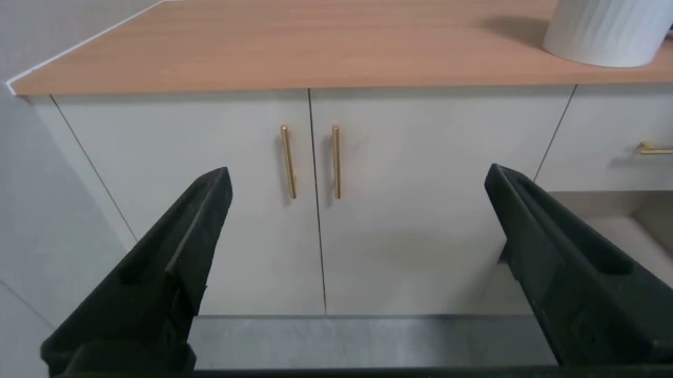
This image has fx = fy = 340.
The distance from the camera to point <177, 35> is 27.4 in.
From the lens, point <329, 213> is about 27.5 in away.
Point <300, 96> has a depth from the camera of 20.8 in.
The vector from point <300, 96> to point <631, 91> has a length of 20.3 in.
From where the picture was taken, point <631, 91> is about 20.9 in away.
The photo places point <238, 327> at a depth of 41.4 in.
The scene depth at point <175, 149> is 23.4 in.
